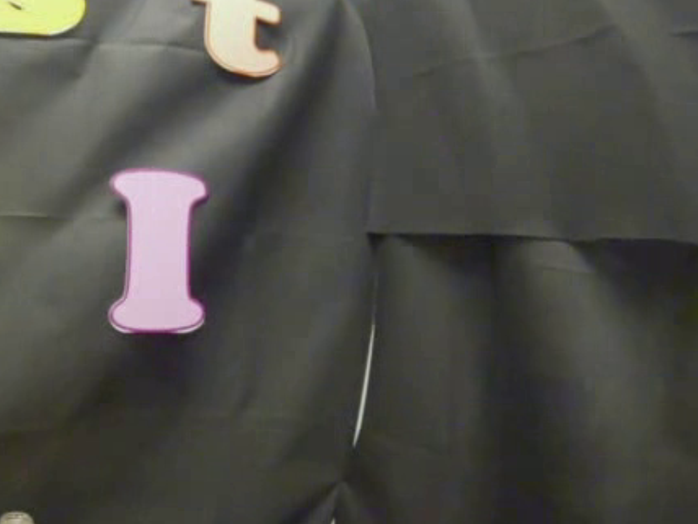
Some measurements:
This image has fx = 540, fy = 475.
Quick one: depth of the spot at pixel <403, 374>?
962 mm
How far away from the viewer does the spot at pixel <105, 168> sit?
781 mm
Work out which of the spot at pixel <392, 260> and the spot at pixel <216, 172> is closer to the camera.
the spot at pixel <216, 172>
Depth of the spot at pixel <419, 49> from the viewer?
1015 mm
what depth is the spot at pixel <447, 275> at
934 mm
